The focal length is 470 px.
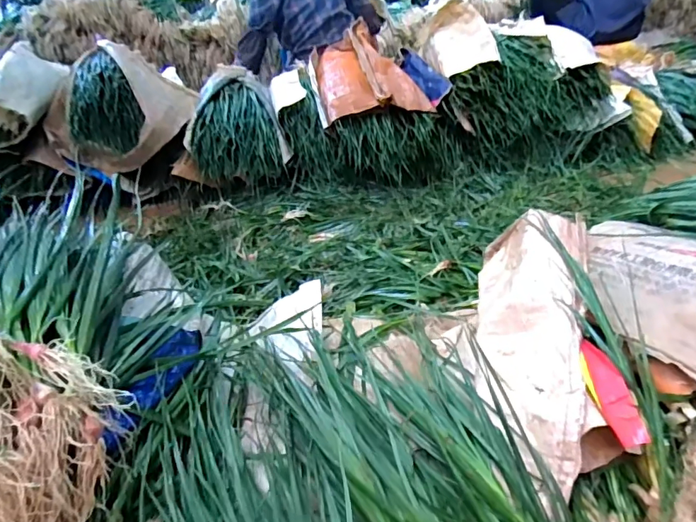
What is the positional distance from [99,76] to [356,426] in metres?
1.632

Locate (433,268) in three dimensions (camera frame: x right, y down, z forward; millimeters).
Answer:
(204, 18, 1130)

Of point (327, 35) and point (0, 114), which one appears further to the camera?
point (327, 35)

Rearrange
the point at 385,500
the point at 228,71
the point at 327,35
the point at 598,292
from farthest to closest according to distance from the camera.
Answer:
the point at 327,35, the point at 228,71, the point at 598,292, the point at 385,500

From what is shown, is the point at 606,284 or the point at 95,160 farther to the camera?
the point at 95,160

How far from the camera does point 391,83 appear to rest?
164.6 centimetres

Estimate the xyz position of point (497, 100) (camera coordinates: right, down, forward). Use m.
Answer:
(0.520, -0.559, 1.641)

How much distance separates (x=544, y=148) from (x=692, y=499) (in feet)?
4.683

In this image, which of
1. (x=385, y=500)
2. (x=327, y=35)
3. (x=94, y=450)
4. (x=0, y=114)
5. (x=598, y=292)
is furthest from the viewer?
(x=327, y=35)

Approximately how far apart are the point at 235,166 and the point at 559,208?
109.0 centimetres

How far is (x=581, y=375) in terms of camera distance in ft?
2.026

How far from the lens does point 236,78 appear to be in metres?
1.798

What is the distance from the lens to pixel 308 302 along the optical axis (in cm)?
77.8

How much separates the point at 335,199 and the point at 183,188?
21.14 inches

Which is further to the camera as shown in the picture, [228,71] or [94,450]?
[228,71]

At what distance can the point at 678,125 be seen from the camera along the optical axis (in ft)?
6.500

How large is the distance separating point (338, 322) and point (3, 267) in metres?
0.520

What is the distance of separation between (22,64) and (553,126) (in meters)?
1.907

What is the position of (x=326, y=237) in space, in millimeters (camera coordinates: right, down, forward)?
(-59, -65, 1300)

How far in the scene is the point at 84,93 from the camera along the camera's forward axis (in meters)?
1.644

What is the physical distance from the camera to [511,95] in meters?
1.636

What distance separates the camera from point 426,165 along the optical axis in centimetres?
165.9

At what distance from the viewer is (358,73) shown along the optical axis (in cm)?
170.7
